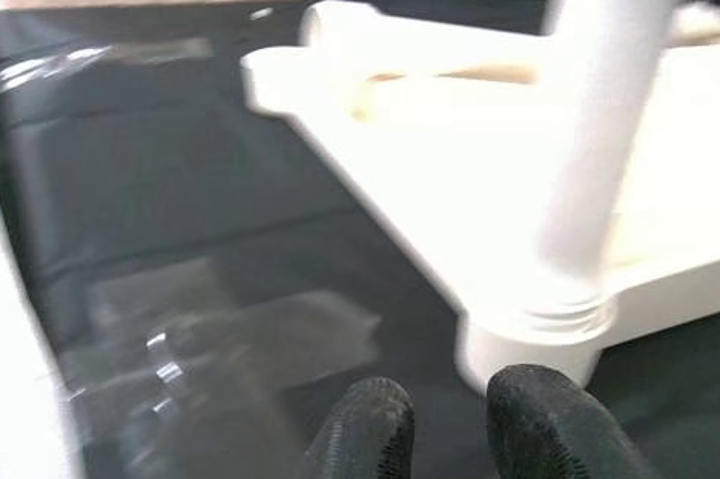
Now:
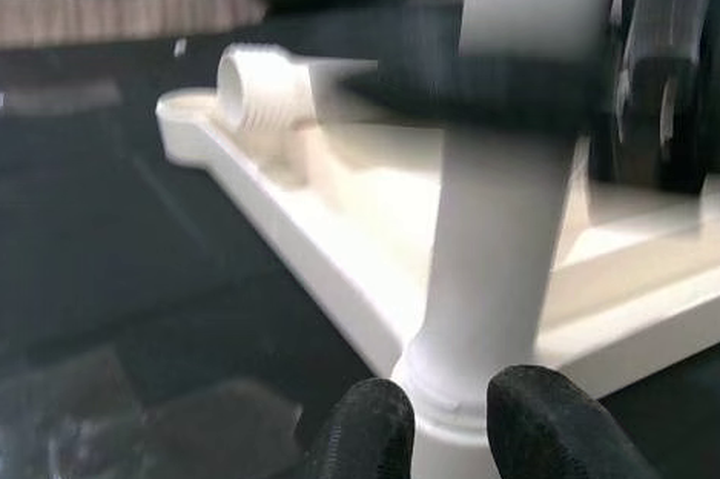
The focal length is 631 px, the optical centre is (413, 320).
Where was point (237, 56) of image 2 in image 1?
[326, 11]
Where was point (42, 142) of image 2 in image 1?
[140, 88]
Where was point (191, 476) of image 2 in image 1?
[278, 364]
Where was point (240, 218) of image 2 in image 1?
[321, 160]
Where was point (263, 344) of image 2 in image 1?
[342, 264]
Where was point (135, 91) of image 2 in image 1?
[223, 48]
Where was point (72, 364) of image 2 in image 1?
[173, 269]
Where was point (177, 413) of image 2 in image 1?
[265, 314]
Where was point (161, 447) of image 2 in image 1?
[252, 340]
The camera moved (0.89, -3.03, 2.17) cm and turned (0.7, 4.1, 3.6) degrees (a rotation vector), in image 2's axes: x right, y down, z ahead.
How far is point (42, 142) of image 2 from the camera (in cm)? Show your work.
In image 1: (140, 88)
Lens distortion: small
With the camera's turn undone = (140, 88) rotated by (-0.7, -4.1, -3.6) degrees = (71, 108)
Shift in y = 108 − 142 = -34 px
Pixels from centre = 108 − 320 = -212 px
Depth = (focal length × move down − pixels from centre × move ahead) ÷ shift = (631 × (-3.03) − (-212) × 2.17) ÷ (-34) = (-1911.93 − (-460.04)) ÷ (-34) = -1451.89 ÷ (-34) = 42.7 cm
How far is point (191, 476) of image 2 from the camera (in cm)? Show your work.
In image 1: (278, 364)
Lens distortion: small
With the camera's turn undone = (278, 364) rotated by (-0.7, -4.1, -3.6) degrees = (233, 383)
Shift in y = 383 − 476 = -93 px
Pixels from centre = 383 − 320 = 63 px
Depth = (focal length × move down − pixels from centre × move ahead) ÷ shift = (631 × (-3.03) − 63 × 2.17) ÷ (-93) = (-1911.93 − 136.71) ÷ (-93) = -2048.64 ÷ (-93) = 22.0 cm
